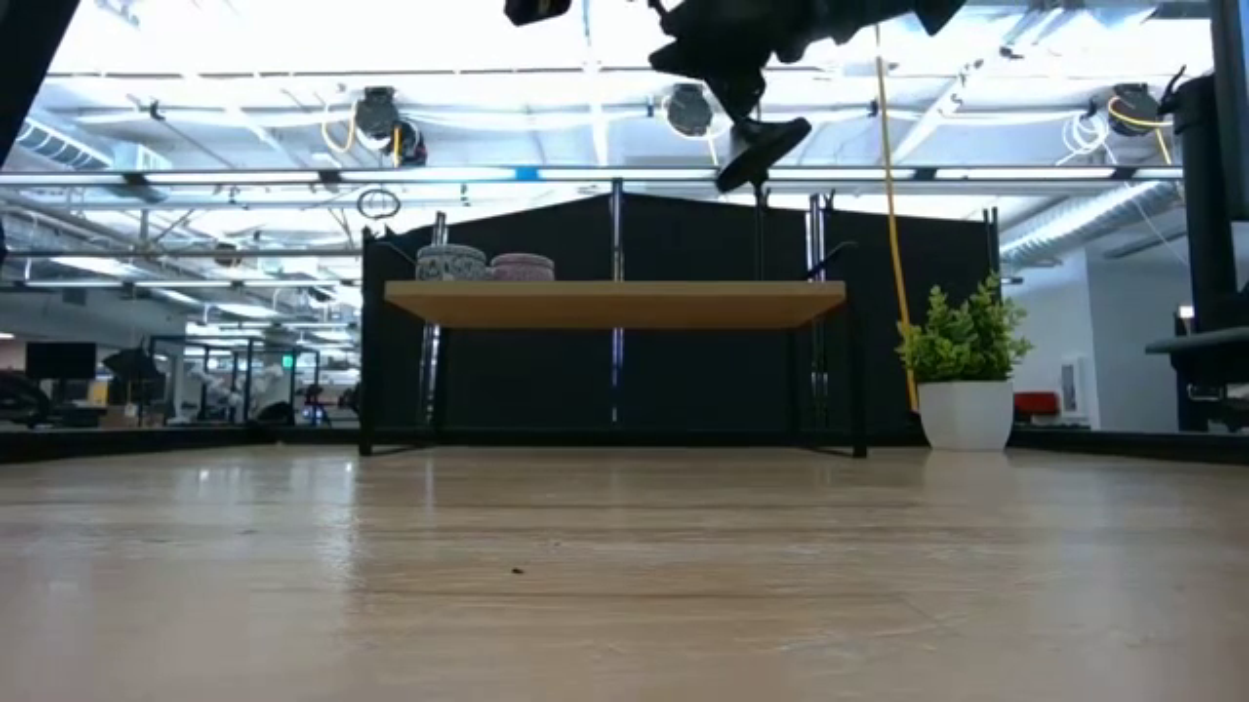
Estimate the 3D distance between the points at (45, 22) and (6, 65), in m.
0.039
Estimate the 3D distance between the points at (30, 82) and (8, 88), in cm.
1.5
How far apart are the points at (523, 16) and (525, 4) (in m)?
0.013
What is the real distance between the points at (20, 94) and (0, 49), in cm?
2.9
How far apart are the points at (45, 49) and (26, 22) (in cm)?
2.0
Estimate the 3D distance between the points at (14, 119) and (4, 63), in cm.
3.4
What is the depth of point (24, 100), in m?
0.406
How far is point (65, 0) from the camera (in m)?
0.412
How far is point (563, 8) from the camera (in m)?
0.510
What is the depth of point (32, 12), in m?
0.394
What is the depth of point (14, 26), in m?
0.386
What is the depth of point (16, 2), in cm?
38.3
